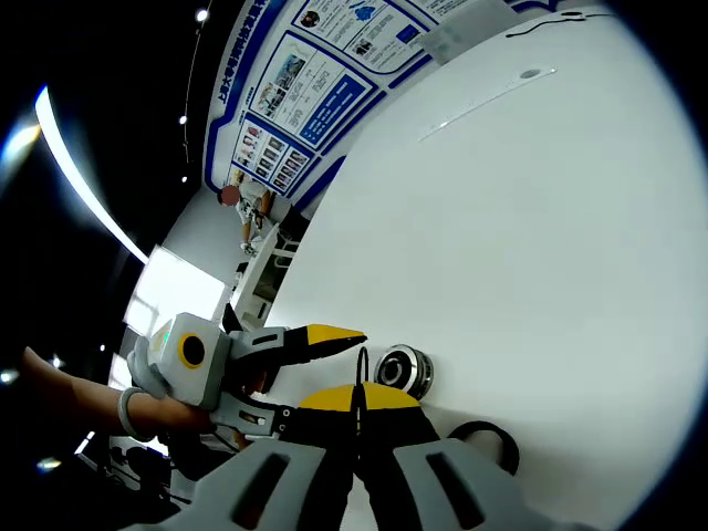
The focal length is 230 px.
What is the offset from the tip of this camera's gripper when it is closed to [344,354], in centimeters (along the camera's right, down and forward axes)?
(-1.9, 2.5, 11.5)

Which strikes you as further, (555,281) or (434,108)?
(434,108)

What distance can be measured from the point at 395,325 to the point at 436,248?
0.080 meters

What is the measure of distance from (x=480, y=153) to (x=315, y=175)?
2.987 metres

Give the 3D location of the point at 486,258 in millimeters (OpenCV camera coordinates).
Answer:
(95, -11, 157)

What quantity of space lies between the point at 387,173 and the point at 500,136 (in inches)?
9.34

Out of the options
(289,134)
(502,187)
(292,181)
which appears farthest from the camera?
(292,181)

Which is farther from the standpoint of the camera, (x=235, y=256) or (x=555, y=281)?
(x=235, y=256)

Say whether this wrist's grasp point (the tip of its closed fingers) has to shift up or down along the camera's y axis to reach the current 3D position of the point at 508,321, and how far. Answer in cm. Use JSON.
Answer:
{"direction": "up", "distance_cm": 3.3}

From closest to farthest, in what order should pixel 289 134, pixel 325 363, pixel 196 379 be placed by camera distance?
pixel 196 379
pixel 325 363
pixel 289 134

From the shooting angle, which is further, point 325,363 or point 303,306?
point 303,306

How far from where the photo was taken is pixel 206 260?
11.726 ft

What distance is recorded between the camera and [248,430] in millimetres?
135

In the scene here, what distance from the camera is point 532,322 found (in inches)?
4.17

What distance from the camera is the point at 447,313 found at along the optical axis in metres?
0.163

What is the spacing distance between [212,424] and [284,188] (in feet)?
11.637

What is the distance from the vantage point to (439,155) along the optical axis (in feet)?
0.935

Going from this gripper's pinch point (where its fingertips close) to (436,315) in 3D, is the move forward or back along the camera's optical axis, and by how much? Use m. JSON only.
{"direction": "forward", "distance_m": 0.046}

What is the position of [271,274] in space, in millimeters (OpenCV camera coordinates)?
(-878, 14, 2260)

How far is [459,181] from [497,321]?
16.3 cm

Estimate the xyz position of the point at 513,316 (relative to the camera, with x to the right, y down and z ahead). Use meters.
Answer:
(0.094, 0.026, 0.118)

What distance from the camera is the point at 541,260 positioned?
0.382 feet

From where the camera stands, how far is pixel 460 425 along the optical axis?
0.356 feet

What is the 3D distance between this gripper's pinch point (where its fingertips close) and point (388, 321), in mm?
92

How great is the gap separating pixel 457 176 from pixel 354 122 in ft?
7.545

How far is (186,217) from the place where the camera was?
3434 mm

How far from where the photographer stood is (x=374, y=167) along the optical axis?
489 millimetres
